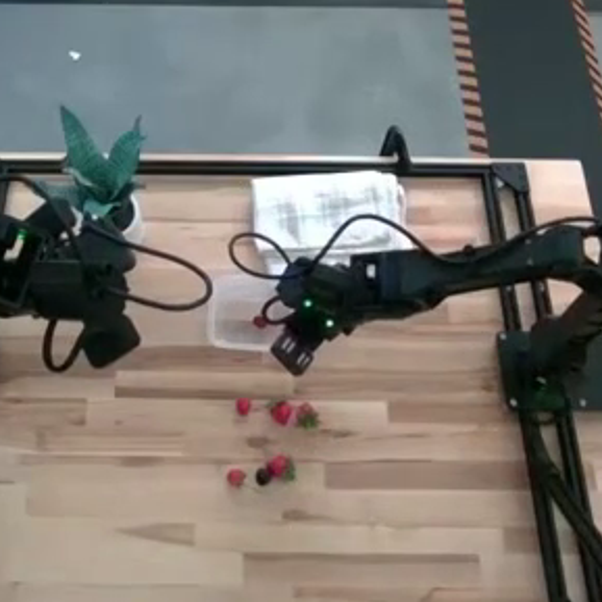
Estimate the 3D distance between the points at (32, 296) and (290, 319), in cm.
43.6
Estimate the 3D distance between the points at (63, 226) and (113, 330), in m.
0.129
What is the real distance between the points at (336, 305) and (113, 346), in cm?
28.1
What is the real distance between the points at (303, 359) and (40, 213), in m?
0.390
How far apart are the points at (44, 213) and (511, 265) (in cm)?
50.5
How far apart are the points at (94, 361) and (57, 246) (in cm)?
13.3
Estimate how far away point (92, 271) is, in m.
0.581
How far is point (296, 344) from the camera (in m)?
0.892
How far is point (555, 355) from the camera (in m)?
0.884
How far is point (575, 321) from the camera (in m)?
0.820
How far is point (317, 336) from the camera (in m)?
0.926
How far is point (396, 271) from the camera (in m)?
0.773
